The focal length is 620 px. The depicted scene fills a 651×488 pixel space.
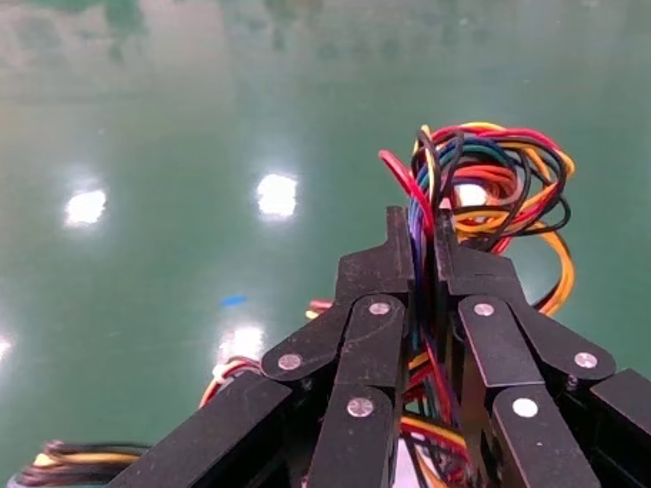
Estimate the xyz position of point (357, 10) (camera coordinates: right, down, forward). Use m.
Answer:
(0.206, -1.459, 3.837)

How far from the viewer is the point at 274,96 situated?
293.1 centimetres

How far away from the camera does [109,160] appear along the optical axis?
8.332 feet

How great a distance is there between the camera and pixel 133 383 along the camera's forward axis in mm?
1619

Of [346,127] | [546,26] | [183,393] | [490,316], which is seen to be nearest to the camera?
[490,316]

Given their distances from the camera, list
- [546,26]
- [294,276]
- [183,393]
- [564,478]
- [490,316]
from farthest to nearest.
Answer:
[546,26], [294,276], [183,393], [490,316], [564,478]

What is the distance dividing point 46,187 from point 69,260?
50.5cm

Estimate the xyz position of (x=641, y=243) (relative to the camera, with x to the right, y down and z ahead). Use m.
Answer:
(0.998, -0.002, 1.884)

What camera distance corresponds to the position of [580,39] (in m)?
3.244

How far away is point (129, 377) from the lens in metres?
1.637

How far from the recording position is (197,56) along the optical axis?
3.384m

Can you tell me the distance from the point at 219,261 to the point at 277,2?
2652 mm

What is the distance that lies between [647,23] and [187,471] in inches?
156.05

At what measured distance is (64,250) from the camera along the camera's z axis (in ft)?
6.856

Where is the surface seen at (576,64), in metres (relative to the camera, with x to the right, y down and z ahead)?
(1.252, -0.894, 2.982)

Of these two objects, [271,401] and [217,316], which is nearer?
[271,401]

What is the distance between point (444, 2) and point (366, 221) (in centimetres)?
239.6

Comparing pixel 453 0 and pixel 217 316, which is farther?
pixel 453 0

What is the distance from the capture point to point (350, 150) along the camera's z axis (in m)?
2.477

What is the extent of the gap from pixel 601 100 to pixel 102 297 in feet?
7.185

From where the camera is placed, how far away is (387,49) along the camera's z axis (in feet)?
10.825

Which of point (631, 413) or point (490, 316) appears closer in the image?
point (631, 413)

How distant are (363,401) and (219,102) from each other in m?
2.941
